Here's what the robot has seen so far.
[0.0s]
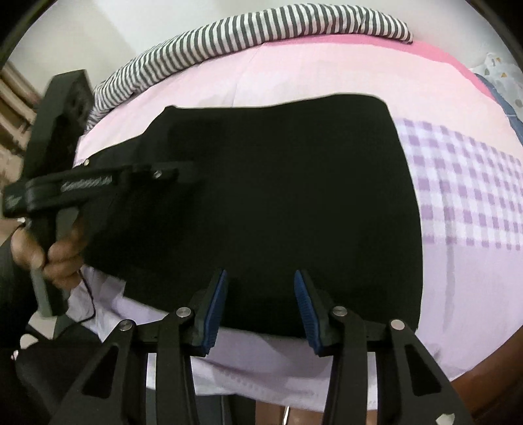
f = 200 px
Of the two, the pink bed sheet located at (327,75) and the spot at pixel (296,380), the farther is the pink bed sheet located at (327,75).
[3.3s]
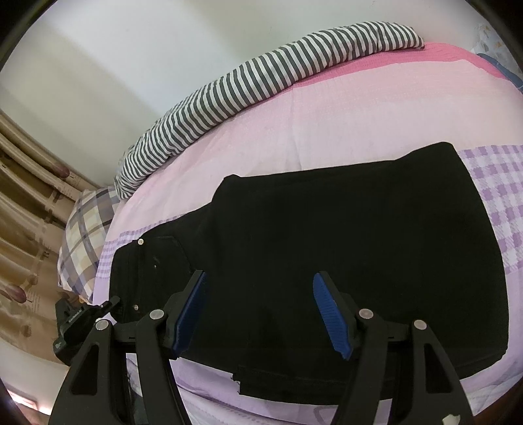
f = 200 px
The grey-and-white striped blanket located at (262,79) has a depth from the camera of 33 centimetres.
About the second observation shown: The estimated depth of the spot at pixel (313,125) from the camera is 25 centimetres.
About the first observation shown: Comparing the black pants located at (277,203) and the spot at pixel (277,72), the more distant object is the spot at pixel (277,72).
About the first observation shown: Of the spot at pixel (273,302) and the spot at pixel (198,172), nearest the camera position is the spot at pixel (273,302).
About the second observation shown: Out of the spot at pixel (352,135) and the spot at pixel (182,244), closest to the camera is the spot at pixel (352,135).
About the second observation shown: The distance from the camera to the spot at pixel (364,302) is 13 centimetres.
